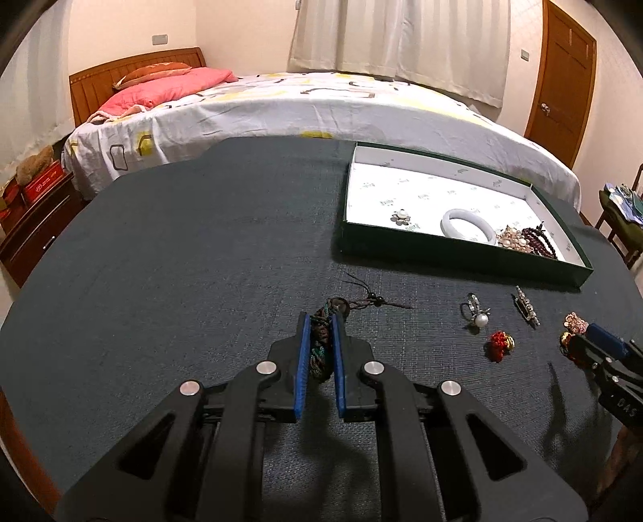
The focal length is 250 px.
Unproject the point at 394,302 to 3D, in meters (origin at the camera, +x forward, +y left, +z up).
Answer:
(0.182, -0.056, -0.032)

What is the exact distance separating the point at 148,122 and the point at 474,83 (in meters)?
2.061

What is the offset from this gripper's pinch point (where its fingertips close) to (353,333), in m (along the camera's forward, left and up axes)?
(0.033, -0.022, -0.016)

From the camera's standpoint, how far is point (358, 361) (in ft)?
0.262

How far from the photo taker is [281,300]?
180 millimetres

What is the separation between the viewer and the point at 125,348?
13.7 cm

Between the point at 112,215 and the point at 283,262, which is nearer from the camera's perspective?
the point at 283,262

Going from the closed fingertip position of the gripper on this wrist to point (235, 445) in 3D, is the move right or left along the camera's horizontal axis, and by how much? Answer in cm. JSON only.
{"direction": "left", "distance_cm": 2.0}

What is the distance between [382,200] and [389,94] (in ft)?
2.079

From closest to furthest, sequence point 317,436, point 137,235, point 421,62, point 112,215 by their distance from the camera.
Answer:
point 317,436, point 137,235, point 112,215, point 421,62

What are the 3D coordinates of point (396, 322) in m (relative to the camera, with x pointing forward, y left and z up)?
(0.169, -0.054, -0.045)

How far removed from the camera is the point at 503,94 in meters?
1.260

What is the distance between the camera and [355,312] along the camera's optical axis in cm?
17.5

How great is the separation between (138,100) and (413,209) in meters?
1.182

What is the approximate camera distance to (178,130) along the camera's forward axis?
55.4 cm

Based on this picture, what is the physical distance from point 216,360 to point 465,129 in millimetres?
640

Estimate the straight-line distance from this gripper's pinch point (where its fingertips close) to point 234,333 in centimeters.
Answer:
6.8

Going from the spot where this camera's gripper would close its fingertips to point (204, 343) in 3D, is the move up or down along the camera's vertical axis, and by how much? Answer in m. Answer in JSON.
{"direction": "down", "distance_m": 0.023}

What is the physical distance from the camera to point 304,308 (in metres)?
0.176

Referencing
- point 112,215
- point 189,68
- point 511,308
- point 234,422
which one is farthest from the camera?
point 189,68

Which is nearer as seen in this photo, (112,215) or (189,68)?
(112,215)

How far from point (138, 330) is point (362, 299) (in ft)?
0.588

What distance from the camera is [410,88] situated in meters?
1.076

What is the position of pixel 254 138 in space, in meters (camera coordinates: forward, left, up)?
(0.493, 0.150, 0.271)

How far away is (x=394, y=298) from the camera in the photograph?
18.4 centimetres

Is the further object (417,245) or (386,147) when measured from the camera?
(386,147)
